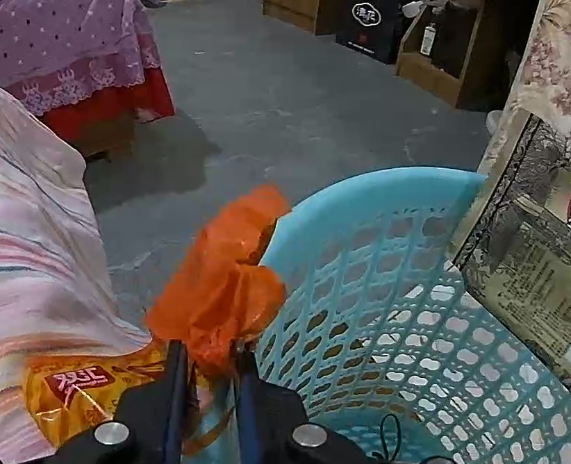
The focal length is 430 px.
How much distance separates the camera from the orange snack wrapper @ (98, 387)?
about 10.3cm
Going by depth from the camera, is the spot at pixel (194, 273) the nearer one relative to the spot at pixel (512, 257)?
yes
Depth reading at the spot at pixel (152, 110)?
about 88.3cm
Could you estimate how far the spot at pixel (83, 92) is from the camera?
about 76.0cm
